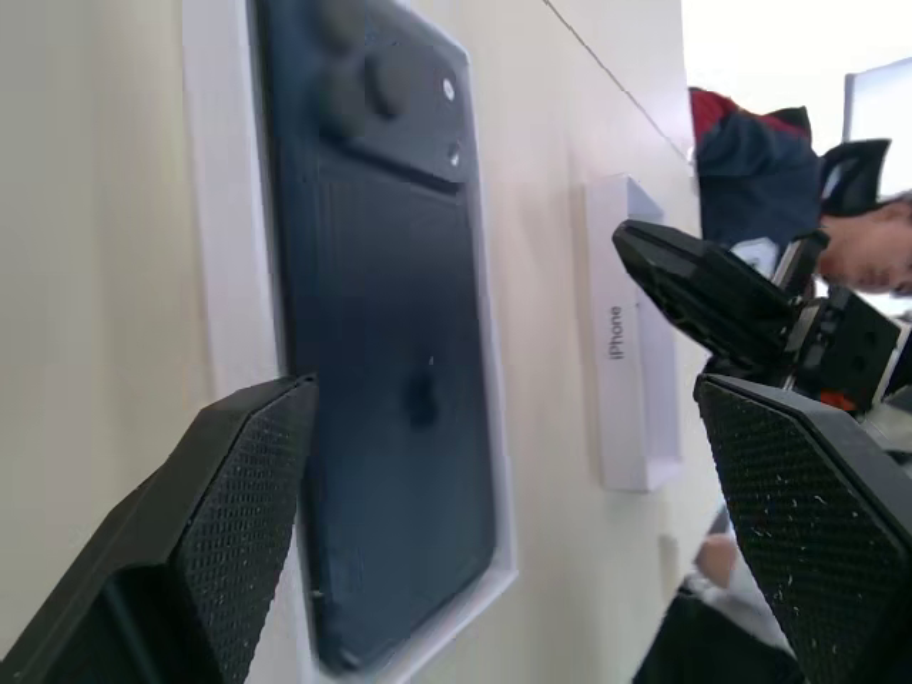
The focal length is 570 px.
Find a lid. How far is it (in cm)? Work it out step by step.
Position in the image: (626, 332)
Edge pixels: (620, 174), (642, 492)
Span in pixels = √((642 − 620)² + (492 − 174)²) = 319 px
Actual span ≈ 18.5 cm
Distance from the camera = focal length × actual span ÷ span in pixels = 570 × 18.5 ÷ 319 = 33.1 cm
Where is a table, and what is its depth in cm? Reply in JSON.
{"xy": [86, 214], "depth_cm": 10.5}
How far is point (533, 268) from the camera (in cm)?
27.1
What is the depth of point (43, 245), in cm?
9.9
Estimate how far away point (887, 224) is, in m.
1.03
